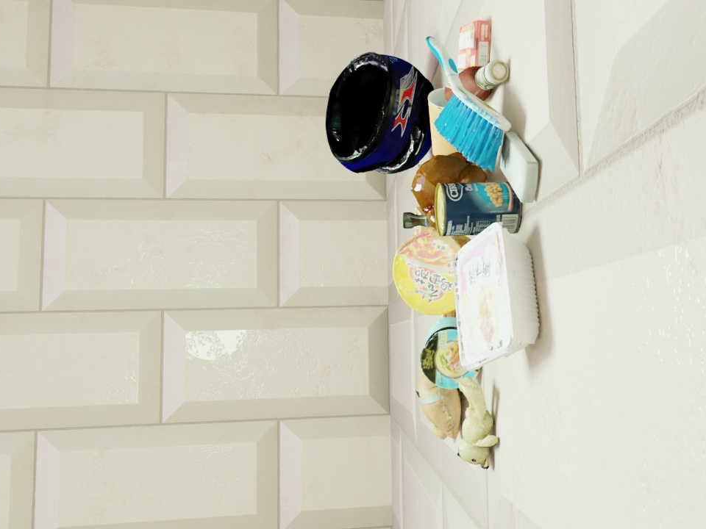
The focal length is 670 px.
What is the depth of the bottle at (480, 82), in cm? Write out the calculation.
Endpoints: (443, 92), (509, 74)
Actual size ≈ 11.0 cm
Size in pixels = √((509 - 443)² + (92 - 74)²) = 68 px
Distance = focal length · actual size / size in pixels = 670 · 11.0 / 68 = 108.4 cm
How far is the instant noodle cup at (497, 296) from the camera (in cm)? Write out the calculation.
Endpoints: (491, 224), (501, 357)
Actual size ≈ 17.6 cm
Size in pixels = √((501 - 491)² + (357 - 224)²) = 133 px
Distance = focal length · actual size / size in pixels = 670 · 17.6 / 133 = 88.7 cm
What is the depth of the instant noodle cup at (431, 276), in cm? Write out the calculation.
Endpoints: (431, 227), (414, 311)
Actual size ≈ 14.2 cm
Size in pixels = √((431 - 414)² + (311 - 227)²) = 86 px
Distance = focal length · actual size / size in pixels = 670 · 14.2 / 86 = 110.6 cm
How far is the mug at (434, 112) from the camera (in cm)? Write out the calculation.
Endpoints: (432, 90), (445, 155)
Actual size ≈ 12.7 cm
Size in pixels = √((445 - 432)² + (155 - 90)²) = 66 px
Distance = focal length · actual size / size in pixels = 670 · 12.7 / 66 = 128.9 cm
